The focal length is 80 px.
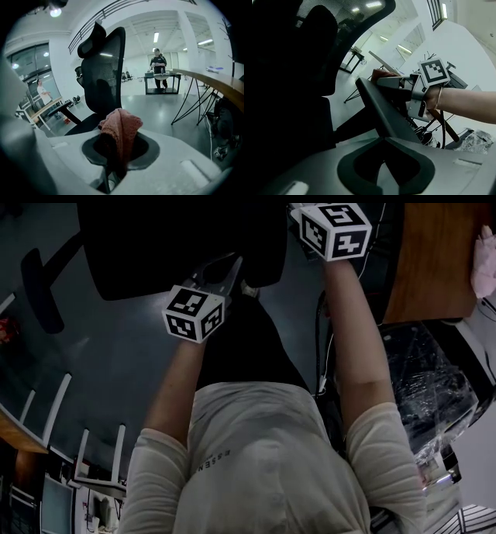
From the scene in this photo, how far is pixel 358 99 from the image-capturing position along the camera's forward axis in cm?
139.3

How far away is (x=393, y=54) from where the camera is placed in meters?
2.529

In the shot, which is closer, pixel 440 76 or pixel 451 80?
pixel 440 76

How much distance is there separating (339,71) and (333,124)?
131.2 centimetres

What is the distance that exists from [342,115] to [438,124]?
190.1 centimetres

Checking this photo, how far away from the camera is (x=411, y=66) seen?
2144 millimetres

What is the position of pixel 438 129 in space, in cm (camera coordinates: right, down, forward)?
(139.4, 71.3, 133.4)

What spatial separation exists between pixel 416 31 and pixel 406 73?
1614 millimetres

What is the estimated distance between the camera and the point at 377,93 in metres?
0.192

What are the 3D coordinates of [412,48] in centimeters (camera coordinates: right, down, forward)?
(186.8, -246.4, 334.1)

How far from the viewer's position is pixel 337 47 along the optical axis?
25.5 cm

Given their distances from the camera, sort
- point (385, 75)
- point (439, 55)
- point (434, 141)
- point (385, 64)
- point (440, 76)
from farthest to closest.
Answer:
point (439, 55) → point (434, 141) → point (385, 64) → point (385, 75) → point (440, 76)

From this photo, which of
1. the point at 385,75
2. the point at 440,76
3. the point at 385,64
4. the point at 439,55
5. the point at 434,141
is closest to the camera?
the point at 440,76

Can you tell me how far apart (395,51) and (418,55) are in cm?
77.8

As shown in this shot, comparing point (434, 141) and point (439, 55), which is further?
point (439, 55)

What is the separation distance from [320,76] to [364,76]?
1.978 m

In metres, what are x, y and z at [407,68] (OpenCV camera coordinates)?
(1.001, -0.884, 2.222)

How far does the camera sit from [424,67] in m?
0.157

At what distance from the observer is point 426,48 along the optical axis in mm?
1925

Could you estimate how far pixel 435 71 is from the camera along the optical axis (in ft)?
0.479

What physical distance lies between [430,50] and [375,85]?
2.676 meters

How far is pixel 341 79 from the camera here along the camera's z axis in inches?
60.16

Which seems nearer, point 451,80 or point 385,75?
point 385,75
